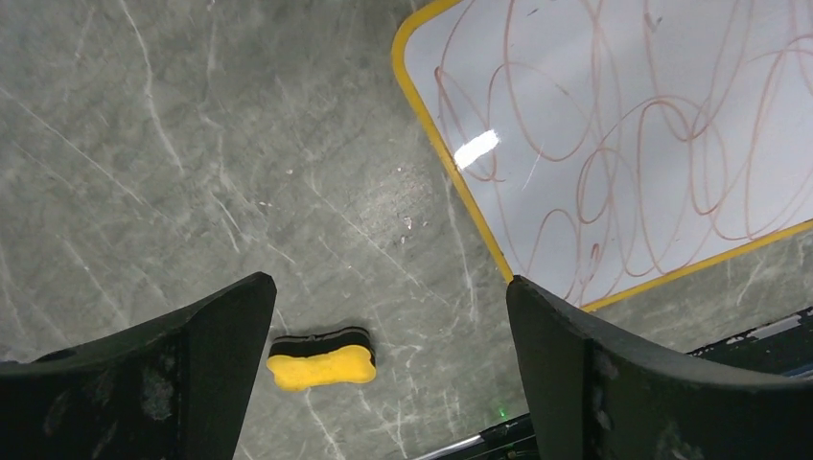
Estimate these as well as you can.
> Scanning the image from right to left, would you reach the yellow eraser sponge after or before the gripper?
after
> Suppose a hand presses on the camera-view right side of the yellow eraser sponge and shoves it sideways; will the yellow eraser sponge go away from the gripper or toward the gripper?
away from the gripper
